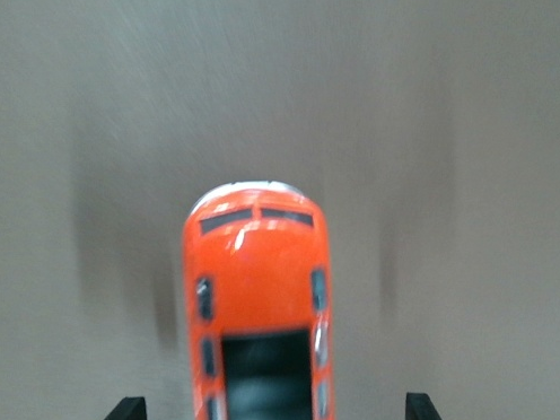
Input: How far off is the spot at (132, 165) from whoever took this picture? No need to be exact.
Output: 18 cm
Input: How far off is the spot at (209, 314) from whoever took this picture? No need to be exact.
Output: 14 cm
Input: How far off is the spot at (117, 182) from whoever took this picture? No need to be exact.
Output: 18 cm
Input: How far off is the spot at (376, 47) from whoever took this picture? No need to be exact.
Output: 19 cm
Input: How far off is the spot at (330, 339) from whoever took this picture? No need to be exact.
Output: 19 cm
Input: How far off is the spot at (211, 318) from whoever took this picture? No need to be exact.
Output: 14 cm
